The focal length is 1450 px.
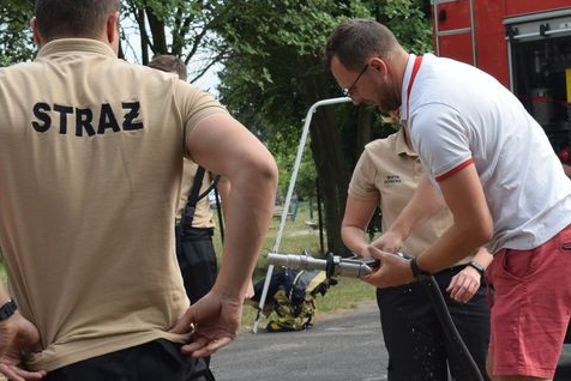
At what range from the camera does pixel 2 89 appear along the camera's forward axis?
143 inches

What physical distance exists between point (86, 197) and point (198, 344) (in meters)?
0.46

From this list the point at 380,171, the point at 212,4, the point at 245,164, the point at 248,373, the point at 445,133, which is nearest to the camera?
the point at 245,164

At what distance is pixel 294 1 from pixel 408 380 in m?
17.2

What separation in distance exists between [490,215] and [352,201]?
1.89 metres

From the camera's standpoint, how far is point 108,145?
3.59 m

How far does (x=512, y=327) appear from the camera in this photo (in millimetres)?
4818

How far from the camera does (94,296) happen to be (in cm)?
359

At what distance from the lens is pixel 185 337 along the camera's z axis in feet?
11.9

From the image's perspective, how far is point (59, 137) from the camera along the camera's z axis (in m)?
3.57

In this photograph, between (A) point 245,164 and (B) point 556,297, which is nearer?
(A) point 245,164

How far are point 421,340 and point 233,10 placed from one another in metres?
17.0

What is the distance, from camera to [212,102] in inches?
145

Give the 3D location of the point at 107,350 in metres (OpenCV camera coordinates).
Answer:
(-0.43, 0.39, 3.56)

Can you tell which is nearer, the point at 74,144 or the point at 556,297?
the point at 74,144

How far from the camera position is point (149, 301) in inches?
143

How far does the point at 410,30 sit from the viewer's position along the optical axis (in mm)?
24030

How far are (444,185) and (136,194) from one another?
1321mm

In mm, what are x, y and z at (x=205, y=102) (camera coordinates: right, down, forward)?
(-198, -220, 3651)

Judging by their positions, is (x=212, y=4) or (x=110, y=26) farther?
(x=212, y=4)

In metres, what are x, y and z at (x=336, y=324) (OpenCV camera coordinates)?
(0.57, 1.50, 16.29)

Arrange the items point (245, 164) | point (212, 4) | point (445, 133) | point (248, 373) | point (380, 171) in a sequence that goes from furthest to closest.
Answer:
point (212, 4), point (248, 373), point (380, 171), point (445, 133), point (245, 164)

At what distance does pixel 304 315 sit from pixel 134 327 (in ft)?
40.6
